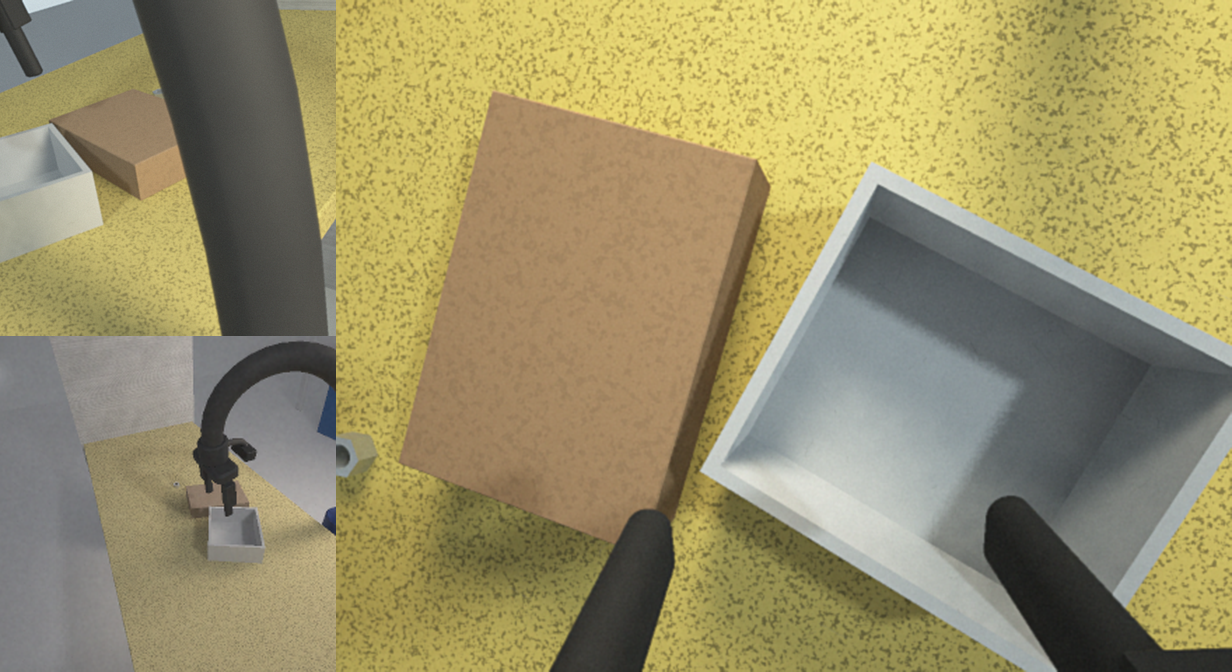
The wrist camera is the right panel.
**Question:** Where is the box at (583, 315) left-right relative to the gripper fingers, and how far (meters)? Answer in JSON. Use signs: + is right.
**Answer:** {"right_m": -0.091}

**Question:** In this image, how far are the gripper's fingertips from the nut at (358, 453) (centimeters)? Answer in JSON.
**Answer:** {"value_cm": 25.3}

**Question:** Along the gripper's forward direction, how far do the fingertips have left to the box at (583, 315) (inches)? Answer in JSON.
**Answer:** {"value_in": 3.2}

